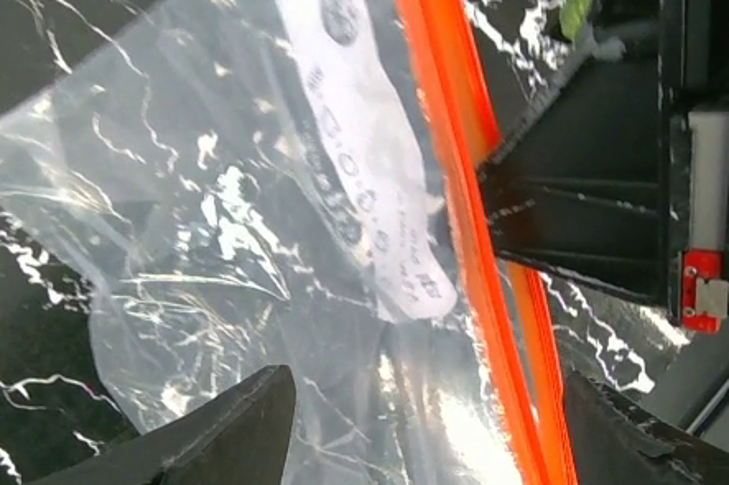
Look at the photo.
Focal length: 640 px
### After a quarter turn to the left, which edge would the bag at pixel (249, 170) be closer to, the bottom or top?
bottom

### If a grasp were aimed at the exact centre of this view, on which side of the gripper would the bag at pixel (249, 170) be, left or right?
left

